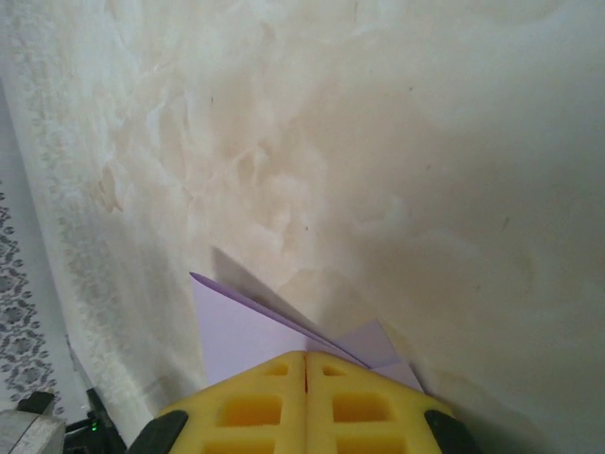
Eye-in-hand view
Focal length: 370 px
distance from camera to the point at column 93, row 210? Reply in plain English. -> Looks like 10.4 inches.
depth from camera for the point at column 393, row 392
Reply in plain English. -> Around 2.7 inches.
Say which is more distant from the camera: the point at column 297, row 56 or the point at column 6, row 99. Reply in plain English. -> I think the point at column 6, row 99.
i need the depth for the point at column 384, row 245
Reply in plain English. -> Roughly 2.8 inches from the viewpoint.
Could you tell me how far apart the point at column 6, row 99 and the point at column 297, row 56 really are? Reply in plain English. -> approx 28.0 inches
Which object, the point at column 159, row 222 or the point at column 314, row 239, has more distance to the camera? Reply in plain English. -> The point at column 159, row 222 is farther.
